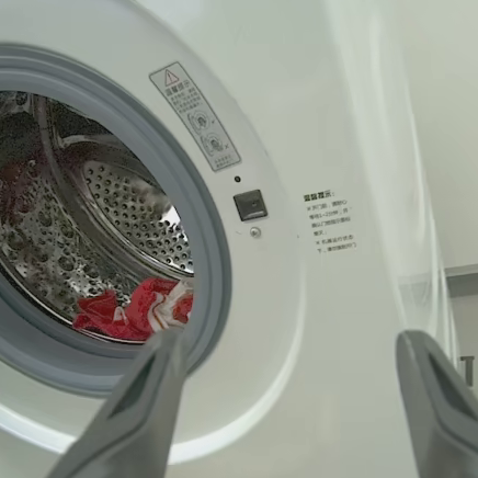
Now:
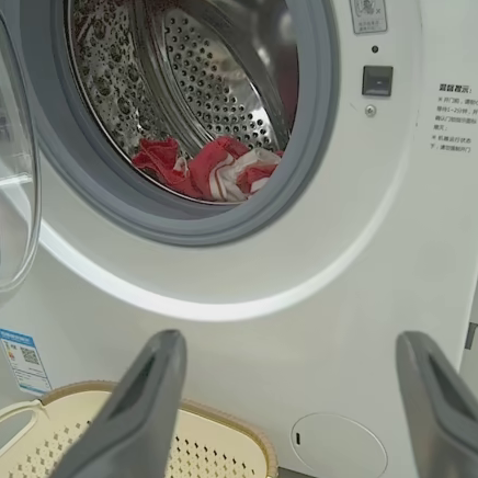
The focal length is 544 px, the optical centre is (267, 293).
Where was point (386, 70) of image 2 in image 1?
[255, 194]
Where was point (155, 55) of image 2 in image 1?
[85, 205]
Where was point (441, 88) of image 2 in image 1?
[306, 199]
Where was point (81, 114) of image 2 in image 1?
[14, 298]
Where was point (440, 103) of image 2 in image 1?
[310, 212]
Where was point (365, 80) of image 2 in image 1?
[240, 207]
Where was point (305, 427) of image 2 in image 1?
out of view
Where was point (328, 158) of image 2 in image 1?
[236, 282]
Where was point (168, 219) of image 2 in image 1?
[116, 374]
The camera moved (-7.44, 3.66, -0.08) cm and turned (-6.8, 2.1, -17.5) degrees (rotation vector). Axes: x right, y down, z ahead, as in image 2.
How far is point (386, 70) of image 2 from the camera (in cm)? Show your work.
In image 1: (255, 194)
Lens distortion: small
Corrected for the turn = (255, 194) rotated by (6.8, -2.1, 17.5) degrees = (276, 124)
Parallax in x = 276 - 386 = -110 px
Pixels from centre = 276 - 267 = 9 px
Depth = (focal length * move right - pixels from centre * move ahead) / parallax = (544 * (-7.44) - 9 * (-0.08)) / (-110) = (-4047.36 - (-0.72)) / (-110) = -4046.64 / (-110) = 36.8 cm
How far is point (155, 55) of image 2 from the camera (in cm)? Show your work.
In image 1: (85, 205)
Lens distortion: small
Corrected for the turn = (85, 205) rotated by (6.8, -2.1, 17.5) degrees = (103, 80)
Parallax in x = 103 - 155 = -52 px
Pixels from centre = 103 - 267 = -164 px
Depth = (focal length * move right - pixels from centre * move ahead) / parallax = (544 * (-7.44) - (-164) * (-0.08)) / (-52) = (-4047.36 - 13.12) / (-52) = -4060.48 / (-52) = 78.1 cm
